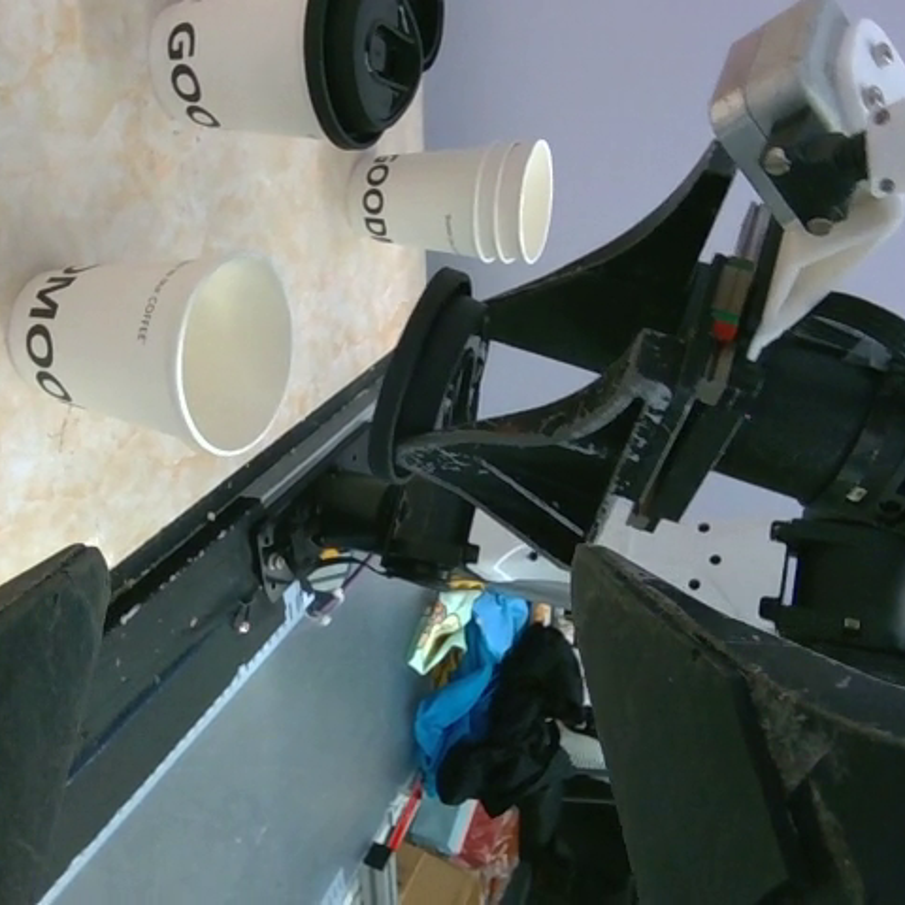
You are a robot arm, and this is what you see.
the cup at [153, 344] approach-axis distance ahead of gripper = 16.0 centimeters
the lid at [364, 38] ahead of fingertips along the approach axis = 30.8 centimeters
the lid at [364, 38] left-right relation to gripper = right
